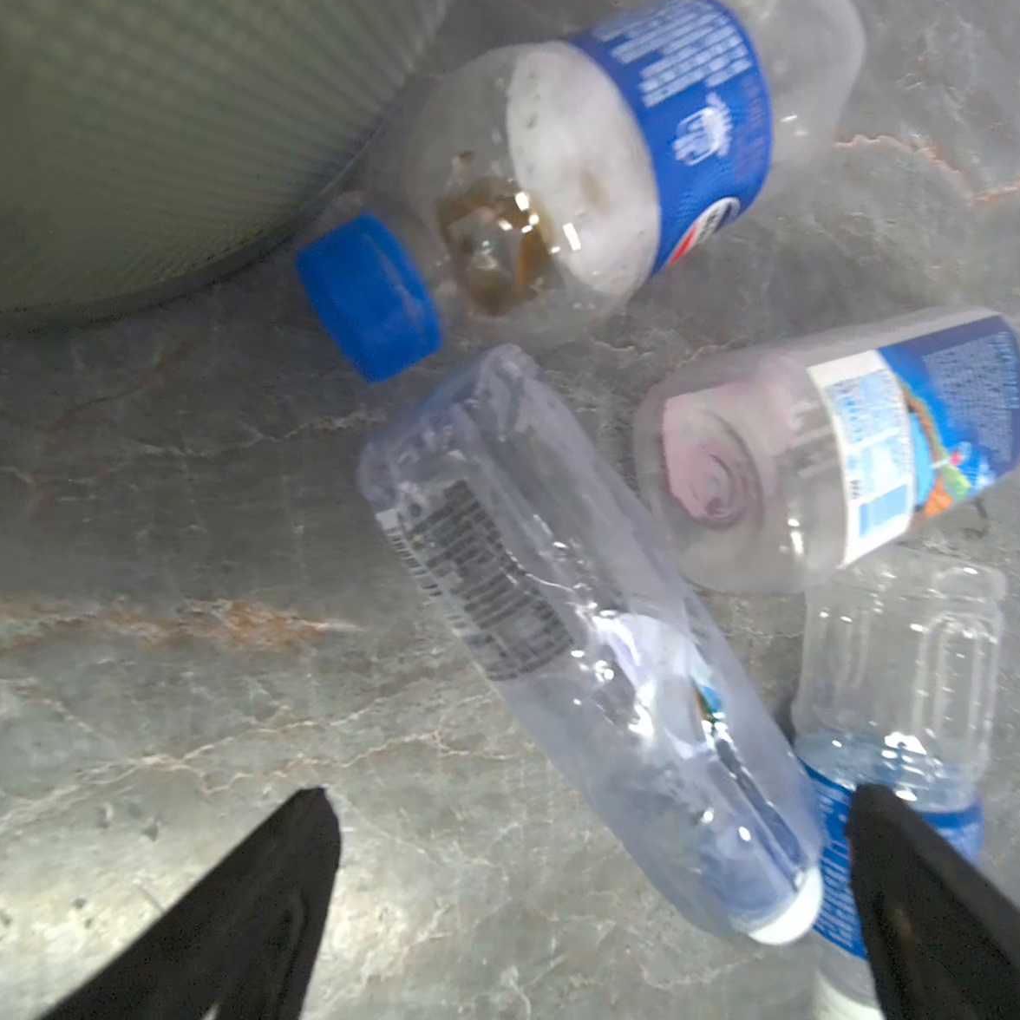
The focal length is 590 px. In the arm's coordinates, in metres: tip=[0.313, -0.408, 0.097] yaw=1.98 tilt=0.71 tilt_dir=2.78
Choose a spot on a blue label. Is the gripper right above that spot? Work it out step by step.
Blue label: pixel (675, 49)
Going straight down, the gripper lands at: (424, 692)
Offset right in the image ~ 0.038 m
Offset up in the image ~ 0.145 m
Image right, in the arm's axes = (cos(yaw), sin(yaw)) = (cos(1.98), sin(1.98)) = (-0.398, 0.917)
Image up, in the arm's axes = (-sin(yaw), cos(yaw)) = (-0.917, -0.398)
Move = offset right * image right + offset up * image up = 0.038 * (-0.398, 0.917) + 0.145 * (-0.917, -0.398) = (-0.148, -0.023) m
Target = tip + move = (0.313, -0.408) + (-0.148, -0.023) = (0.165, -0.431) m
Distance to move = sqrt((-0.148)**2 + (-0.023)**2) = 0.150 m
Lined up (within 0.02 m)? 0.150 >= 0.02, so no
